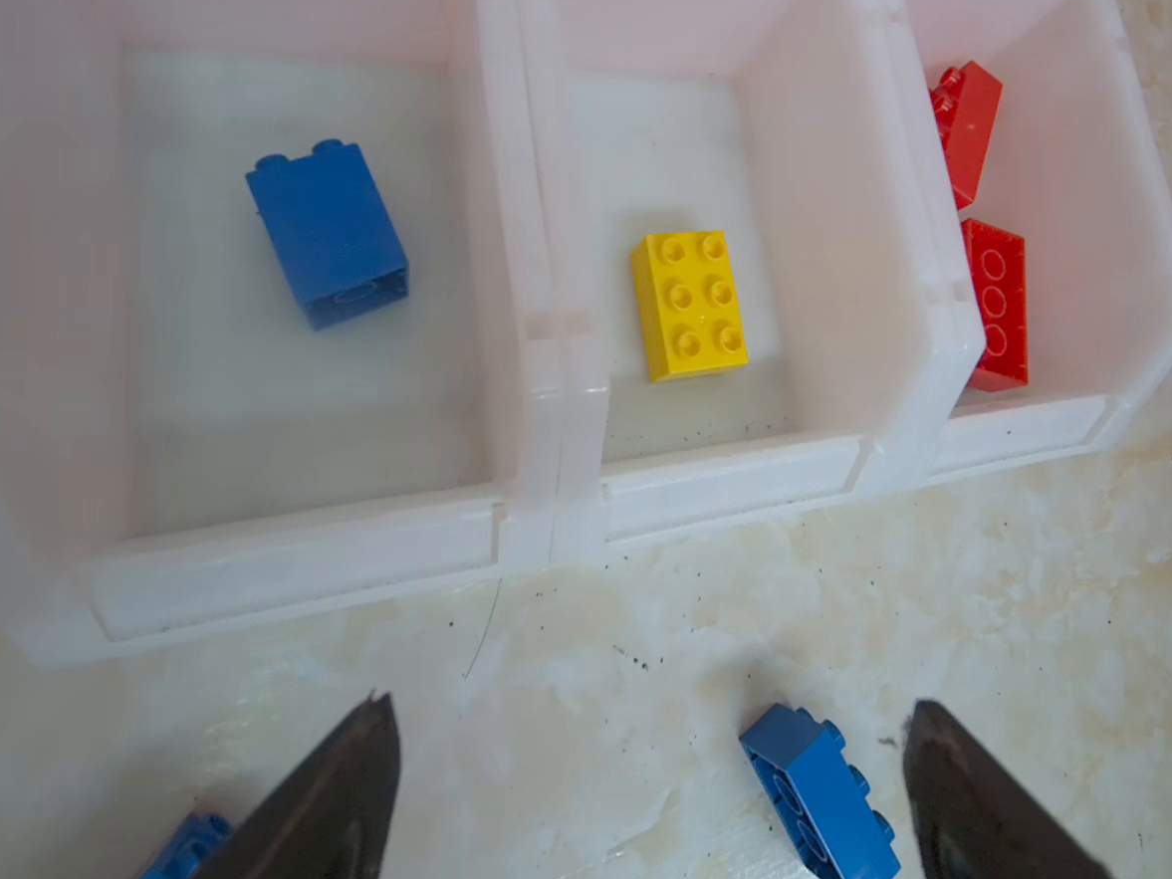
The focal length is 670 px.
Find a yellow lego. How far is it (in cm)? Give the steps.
Location: (690, 305)
Edge pixels: (677, 233), (701, 374)
Size in pixels = √((701 - 677)² + (374 - 233)²) = 143 px
True size ≈ 4.8 cm
Distance = focal length · true size / size in pixels = 670 · 4.8 / 143 = 22.5 cm
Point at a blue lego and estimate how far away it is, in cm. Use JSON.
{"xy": [329, 237], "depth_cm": 19.1}
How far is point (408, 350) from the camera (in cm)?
22.3
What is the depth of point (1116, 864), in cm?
27.7
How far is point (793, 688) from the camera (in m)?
0.246
